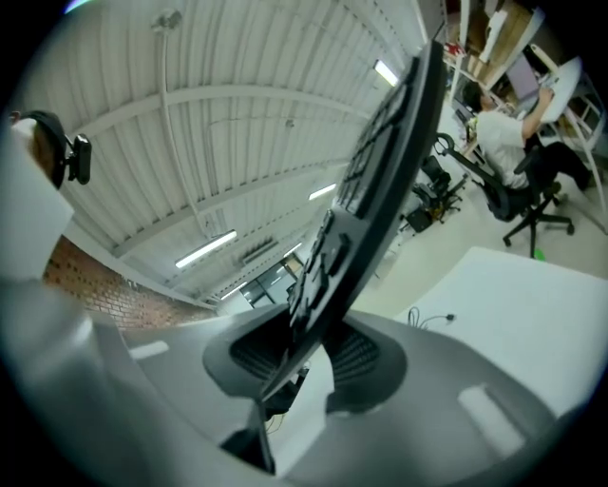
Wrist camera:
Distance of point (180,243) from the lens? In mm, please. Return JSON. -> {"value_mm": 2085}
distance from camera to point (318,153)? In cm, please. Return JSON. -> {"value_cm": 305.8}
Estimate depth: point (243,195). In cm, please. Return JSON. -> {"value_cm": 219.8}
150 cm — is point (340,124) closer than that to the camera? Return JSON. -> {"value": false}
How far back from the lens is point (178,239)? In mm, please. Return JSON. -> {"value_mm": 1993}
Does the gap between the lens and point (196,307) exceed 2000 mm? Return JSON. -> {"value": true}
